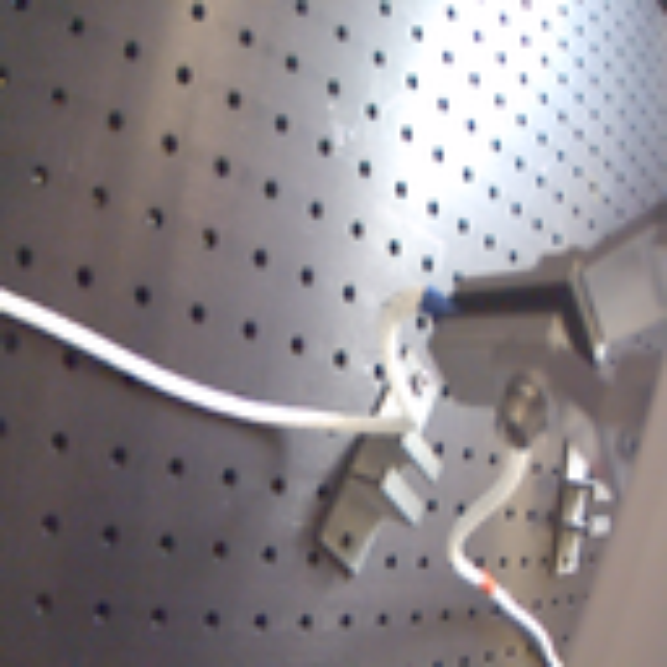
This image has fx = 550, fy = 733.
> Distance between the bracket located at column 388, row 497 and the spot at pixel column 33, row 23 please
21.9 cm
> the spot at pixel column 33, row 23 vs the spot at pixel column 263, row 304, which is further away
the spot at pixel column 263, row 304
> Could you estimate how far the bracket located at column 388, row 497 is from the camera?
25.0 cm
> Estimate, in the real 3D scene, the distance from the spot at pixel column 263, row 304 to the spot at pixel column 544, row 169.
23.2 cm
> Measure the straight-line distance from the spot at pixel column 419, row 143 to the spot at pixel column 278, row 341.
12.0 cm
